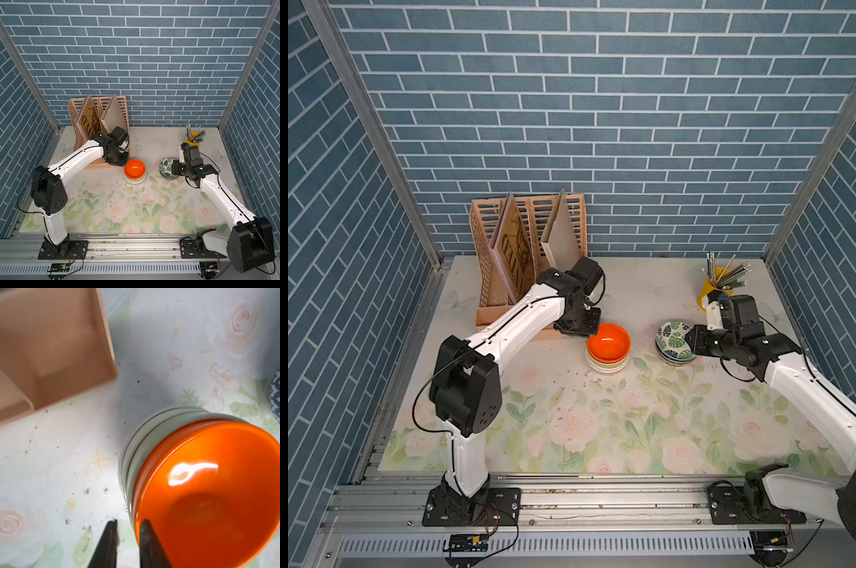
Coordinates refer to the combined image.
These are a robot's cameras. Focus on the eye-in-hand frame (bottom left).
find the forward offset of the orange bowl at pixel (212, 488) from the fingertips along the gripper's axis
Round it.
~0.04 m
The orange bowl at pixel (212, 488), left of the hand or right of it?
right
